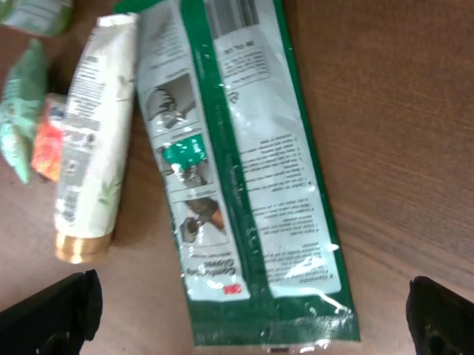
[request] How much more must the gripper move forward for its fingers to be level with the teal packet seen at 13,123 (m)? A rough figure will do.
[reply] 0.21 meters
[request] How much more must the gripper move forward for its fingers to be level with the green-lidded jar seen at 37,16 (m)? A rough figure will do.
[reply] 0.24 meters
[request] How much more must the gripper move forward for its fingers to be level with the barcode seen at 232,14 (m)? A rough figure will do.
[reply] 0.18 meters
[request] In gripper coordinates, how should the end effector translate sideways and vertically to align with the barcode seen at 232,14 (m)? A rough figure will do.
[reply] 0.01 meters to the left; 0.08 meters up
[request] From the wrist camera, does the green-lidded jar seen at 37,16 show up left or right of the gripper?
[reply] left
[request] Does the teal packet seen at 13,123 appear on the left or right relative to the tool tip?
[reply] left
